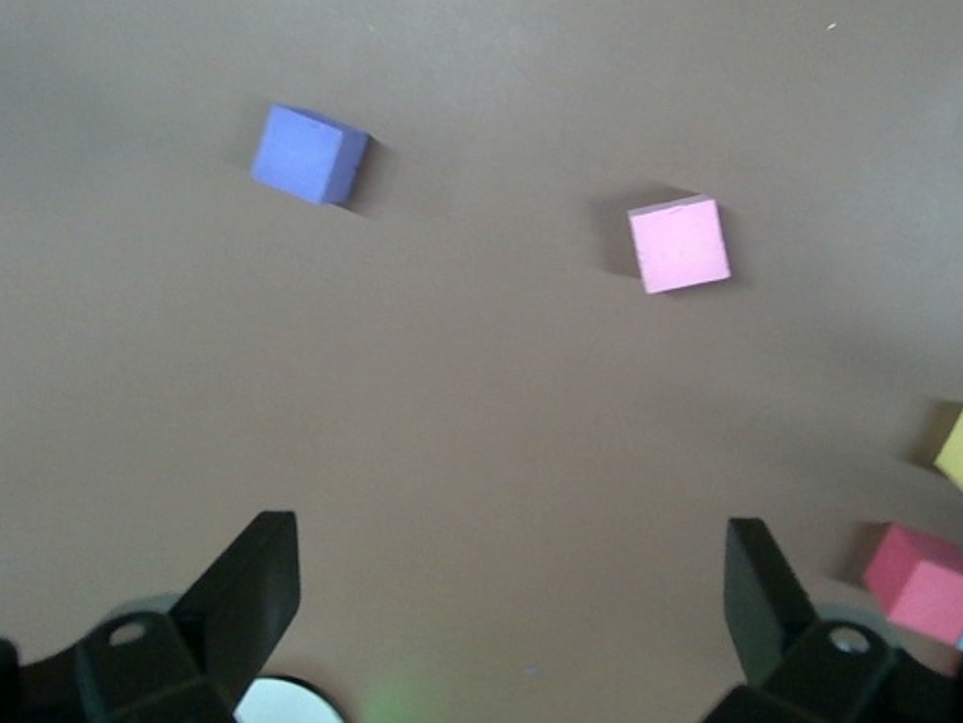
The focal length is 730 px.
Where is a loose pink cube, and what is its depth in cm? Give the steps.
Position in the image: (681, 242)
Edges: (670, 200), (688, 287)
Apparent span = √((688 − 670)² + (287 − 200)²) = 89 px
True span ≈ 6.6 cm
Depth = focal length × true span ÷ apparent span = 730 × 6.6 ÷ 89 = 54.1 cm
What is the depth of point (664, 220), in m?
0.54
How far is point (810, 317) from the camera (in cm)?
60.2
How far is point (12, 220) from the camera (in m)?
0.64
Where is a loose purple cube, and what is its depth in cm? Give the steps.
Position in the image: (310, 154)
Edges: (260, 139), (356, 173)
Apparent span = √((356 − 260)² + (173 − 139)²) = 102 px
True span ≈ 7.6 cm
Depth = focal length × true span ÷ apparent span = 730 × 7.6 ÷ 102 = 54.4 cm
